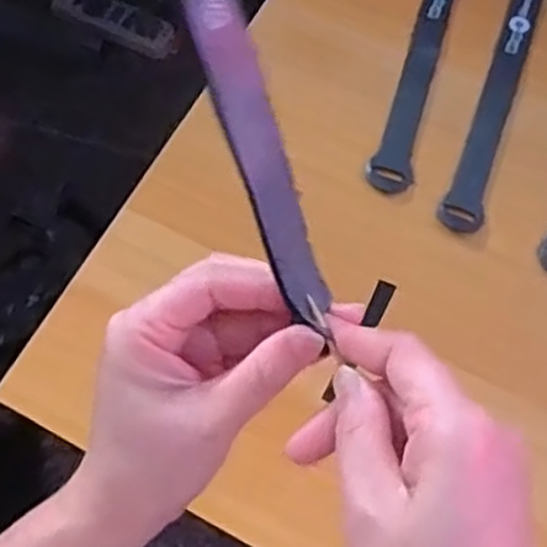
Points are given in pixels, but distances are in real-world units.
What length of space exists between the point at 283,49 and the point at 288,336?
0.259 meters

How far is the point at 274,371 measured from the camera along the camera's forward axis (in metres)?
0.295

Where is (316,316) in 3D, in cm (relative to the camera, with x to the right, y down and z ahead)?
(1.6, 1.6, 29.9)

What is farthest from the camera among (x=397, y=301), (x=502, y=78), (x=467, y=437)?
(x=502, y=78)

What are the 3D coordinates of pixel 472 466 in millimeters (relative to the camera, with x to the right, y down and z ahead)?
(62, 59, 245)

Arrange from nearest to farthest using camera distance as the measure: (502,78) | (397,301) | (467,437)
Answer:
(467,437)
(397,301)
(502,78)

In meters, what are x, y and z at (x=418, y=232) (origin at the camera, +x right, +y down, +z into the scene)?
(0.083, -0.024, 0.441)

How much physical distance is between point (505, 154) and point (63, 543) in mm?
319

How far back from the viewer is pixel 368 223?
0.442 metres

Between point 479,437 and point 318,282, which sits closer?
point 479,437

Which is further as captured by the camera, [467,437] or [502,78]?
[502,78]

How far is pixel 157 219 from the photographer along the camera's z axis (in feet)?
1.491

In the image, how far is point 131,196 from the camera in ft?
1.483

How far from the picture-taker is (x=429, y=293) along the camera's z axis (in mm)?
429

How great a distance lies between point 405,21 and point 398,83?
5.2 centimetres

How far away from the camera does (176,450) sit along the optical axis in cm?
29.9

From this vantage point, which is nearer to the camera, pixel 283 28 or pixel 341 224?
pixel 341 224

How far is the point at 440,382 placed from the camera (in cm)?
26.0

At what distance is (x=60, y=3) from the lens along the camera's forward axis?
1.155 meters

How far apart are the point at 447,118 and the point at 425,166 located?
0.039 m

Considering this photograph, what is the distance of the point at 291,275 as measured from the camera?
0.962ft

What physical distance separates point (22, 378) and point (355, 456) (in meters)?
0.224

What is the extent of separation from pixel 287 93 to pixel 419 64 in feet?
0.296
